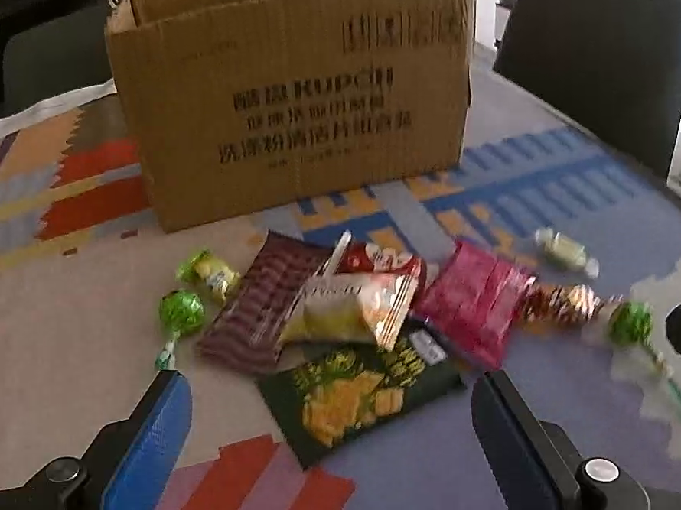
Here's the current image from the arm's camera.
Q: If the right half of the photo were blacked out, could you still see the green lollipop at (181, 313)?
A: yes
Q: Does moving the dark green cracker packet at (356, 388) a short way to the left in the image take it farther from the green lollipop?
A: no
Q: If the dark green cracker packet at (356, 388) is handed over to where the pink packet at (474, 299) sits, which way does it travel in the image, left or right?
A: right
